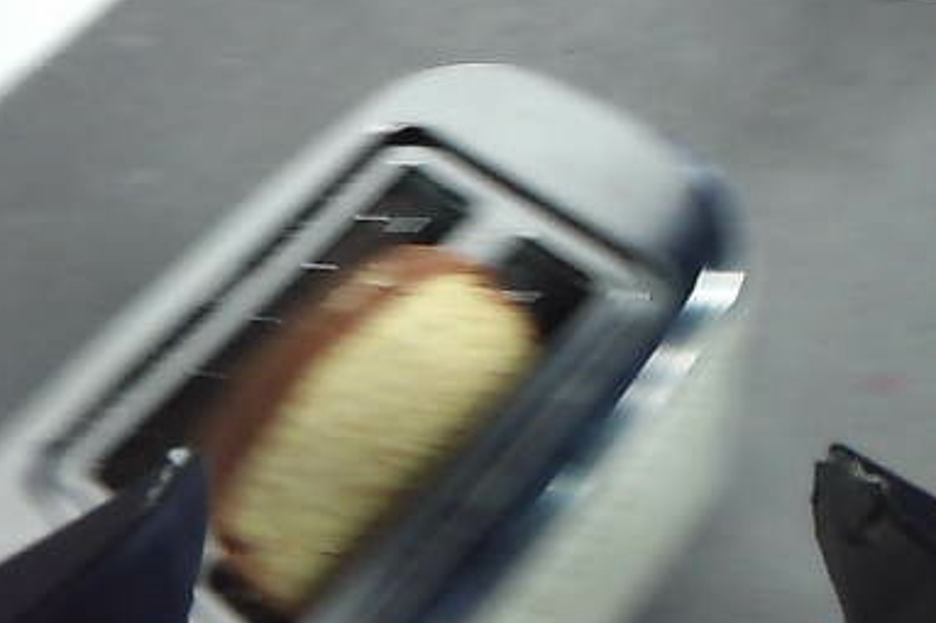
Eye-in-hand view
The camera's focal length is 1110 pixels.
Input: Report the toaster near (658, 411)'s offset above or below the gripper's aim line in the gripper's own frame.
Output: Down 8.6 cm
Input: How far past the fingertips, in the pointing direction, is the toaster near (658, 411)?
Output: 17.9 cm
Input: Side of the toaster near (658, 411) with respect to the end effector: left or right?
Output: Right
